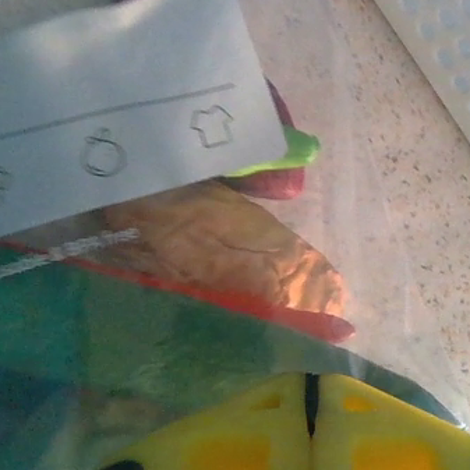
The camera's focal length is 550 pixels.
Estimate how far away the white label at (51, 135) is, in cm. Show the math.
True span ≈ 4.4 cm
Endpoints: (22, 31), (73, 214)
Span in pixels = √((73 - 22)² + (214 - 31)²) = 190 px
Depth = focal length · true span / span in pixels = 550 · 4.4 / 190 = 12.7 cm
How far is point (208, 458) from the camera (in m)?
0.07
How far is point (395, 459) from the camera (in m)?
0.07
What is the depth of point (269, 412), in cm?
7.6
